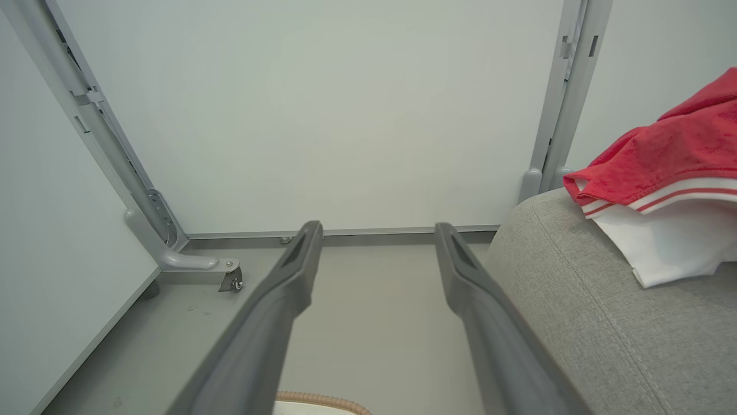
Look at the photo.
(1) Need to know the nearer one: the spot at pixel 294,28 or the spot at pixel 129,113.
A. the spot at pixel 294,28 B. the spot at pixel 129,113
Solution: A
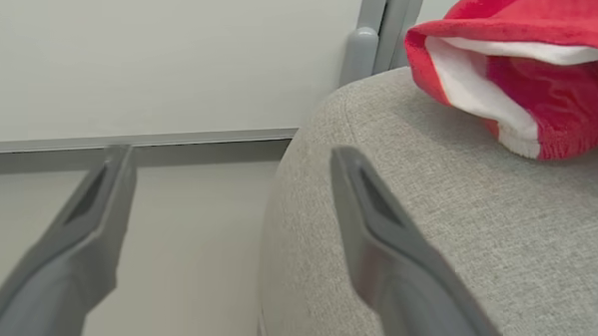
(2) Need to know the nearer one: the spot at pixel 173,165 or the spot at pixel 339,99.
A. the spot at pixel 173,165 B. the spot at pixel 339,99
Solution: B
